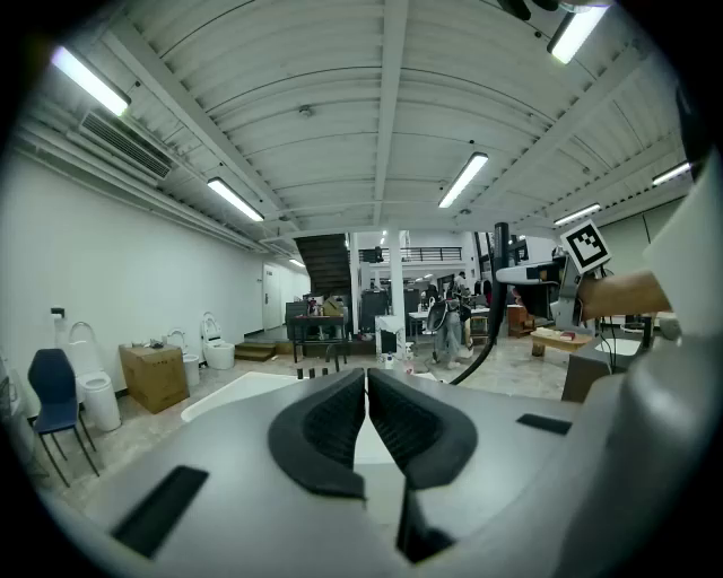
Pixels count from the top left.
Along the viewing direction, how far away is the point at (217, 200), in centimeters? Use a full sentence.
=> The distance between the lens and the point at (217, 200) is 214.5 centimeters.
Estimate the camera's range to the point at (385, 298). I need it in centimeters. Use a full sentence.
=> Measured from the camera, the point at (385, 298) is 361.3 centimeters away.
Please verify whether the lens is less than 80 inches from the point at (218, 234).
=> Nope
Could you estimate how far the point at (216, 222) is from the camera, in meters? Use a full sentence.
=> In this image, the depth of the point at (216, 222) is roughly 2.329 meters.
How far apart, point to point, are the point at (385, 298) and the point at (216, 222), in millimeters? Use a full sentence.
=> The direct distance between the point at (385, 298) and the point at (216, 222) works out to 3587 millimeters.
